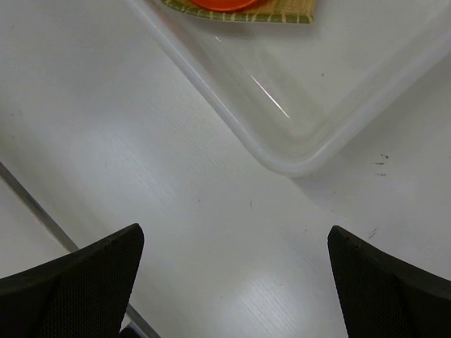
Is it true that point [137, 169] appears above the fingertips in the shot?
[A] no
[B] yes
B
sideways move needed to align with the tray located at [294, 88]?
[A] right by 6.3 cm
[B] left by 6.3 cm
A
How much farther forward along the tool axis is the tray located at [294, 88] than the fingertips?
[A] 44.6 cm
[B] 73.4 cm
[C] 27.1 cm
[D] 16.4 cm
C
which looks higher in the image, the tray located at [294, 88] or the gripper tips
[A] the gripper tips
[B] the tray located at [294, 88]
B
